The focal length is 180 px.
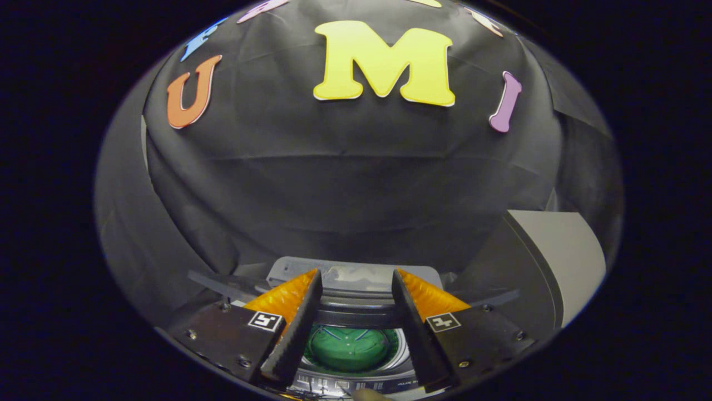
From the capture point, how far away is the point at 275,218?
1.916 feet

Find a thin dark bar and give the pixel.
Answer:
(212,283)

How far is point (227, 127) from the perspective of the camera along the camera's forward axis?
0.360m

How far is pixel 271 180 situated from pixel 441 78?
0.579 m

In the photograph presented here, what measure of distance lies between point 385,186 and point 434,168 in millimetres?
159

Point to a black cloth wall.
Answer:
(356, 184)

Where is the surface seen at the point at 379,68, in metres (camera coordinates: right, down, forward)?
(0.042, -0.355, 0.299)

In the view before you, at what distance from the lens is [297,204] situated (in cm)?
54.9

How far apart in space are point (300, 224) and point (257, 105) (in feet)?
1.533

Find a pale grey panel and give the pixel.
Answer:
(562, 262)

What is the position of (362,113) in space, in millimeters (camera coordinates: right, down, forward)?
(5, -246, 383)

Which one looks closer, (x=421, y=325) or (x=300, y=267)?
(x=421, y=325)

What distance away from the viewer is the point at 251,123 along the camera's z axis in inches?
14.58

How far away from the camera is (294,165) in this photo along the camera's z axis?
18.27 inches

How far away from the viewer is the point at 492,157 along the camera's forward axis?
0.468 meters

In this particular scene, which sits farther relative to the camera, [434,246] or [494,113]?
[434,246]

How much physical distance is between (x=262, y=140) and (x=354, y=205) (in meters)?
0.358

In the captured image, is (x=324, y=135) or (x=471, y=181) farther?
(x=471, y=181)

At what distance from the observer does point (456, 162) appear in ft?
1.576

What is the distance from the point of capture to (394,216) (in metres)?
0.599
